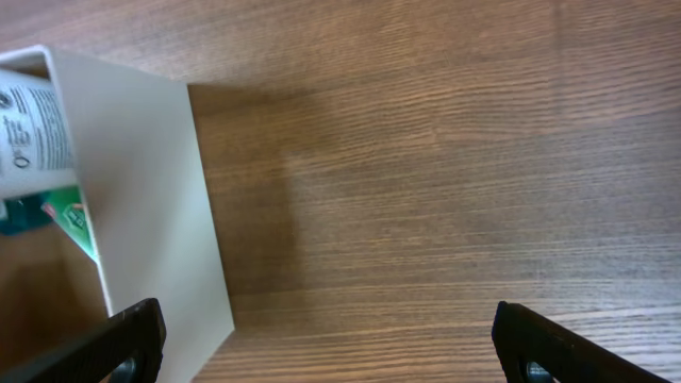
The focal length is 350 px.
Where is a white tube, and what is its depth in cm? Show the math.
Pixel: (36, 161)
Endpoints: (38, 78), (38, 192)
Span in the image = 192 − 78 = 114 px
Real span ≈ 5.2 cm
Distance = focal length × real span / span in the image = 350 × 5.2 / 114 = 16.0 cm
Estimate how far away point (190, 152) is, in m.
0.234
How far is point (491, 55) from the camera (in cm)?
20.8
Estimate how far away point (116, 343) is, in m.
0.074
